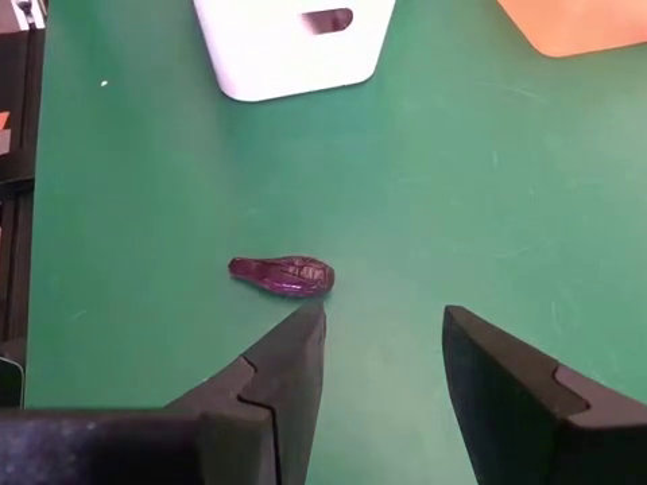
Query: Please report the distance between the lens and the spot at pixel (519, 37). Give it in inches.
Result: The camera is 15.0 in from the spot at pixel (519, 37).
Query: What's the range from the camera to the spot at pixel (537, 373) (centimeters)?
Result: The depth is 6.8 cm.
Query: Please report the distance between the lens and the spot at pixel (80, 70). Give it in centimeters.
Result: It's roughly 34.3 cm from the lens.
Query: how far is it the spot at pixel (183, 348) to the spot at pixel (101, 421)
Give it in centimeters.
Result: Roughly 21.4 cm in a straight line.
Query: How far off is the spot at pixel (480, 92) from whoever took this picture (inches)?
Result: 13.5 in, roughly.
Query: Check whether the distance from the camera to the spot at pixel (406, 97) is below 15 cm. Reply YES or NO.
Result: NO
